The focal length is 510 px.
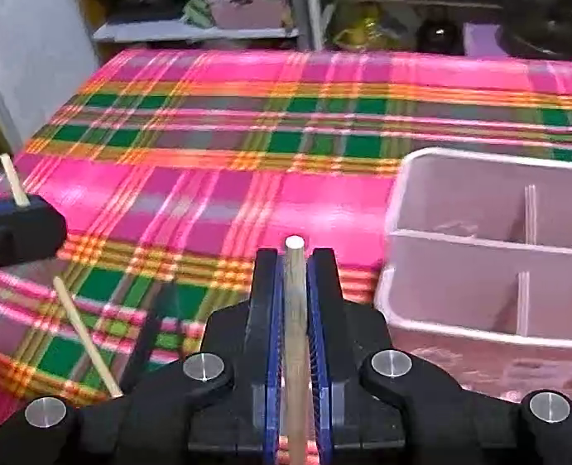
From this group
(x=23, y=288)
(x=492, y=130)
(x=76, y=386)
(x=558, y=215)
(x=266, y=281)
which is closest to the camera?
(x=266, y=281)

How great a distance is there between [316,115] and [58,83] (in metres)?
1.207

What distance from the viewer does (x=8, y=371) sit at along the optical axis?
0.369m

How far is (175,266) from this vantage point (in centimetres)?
42.8

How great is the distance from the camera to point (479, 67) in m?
0.572

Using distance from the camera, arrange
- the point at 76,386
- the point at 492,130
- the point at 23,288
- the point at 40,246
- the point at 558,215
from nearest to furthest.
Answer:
1. the point at 40,246
2. the point at 558,215
3. the point at 76,386
4. the point at 23,288
5. the point at 492,130

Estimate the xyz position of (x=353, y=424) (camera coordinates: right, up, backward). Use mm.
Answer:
(10, -31, -78)

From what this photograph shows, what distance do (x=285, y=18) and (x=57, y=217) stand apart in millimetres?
1263

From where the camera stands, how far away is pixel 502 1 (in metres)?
1.326

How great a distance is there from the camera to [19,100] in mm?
1330

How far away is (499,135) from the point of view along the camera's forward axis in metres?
0.480

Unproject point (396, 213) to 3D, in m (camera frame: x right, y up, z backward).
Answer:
(0.055, 0.008, -0.250)

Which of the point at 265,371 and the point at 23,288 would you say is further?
the point at 23,288

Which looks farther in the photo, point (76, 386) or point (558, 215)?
point (76, 386)

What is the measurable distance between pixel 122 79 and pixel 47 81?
0.913 metres

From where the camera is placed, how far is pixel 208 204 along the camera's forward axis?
1.546 feet

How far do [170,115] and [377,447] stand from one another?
56.1 centimetres

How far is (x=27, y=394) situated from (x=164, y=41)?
138.4 centimetres

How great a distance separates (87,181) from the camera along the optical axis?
1.706 feet

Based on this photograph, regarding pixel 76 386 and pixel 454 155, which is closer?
pixel 454 155

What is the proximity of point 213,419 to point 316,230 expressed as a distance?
35.8cm

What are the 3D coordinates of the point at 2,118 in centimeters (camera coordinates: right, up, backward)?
(-87.9, 31.7, -137.2)

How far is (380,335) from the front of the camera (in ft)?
0.312
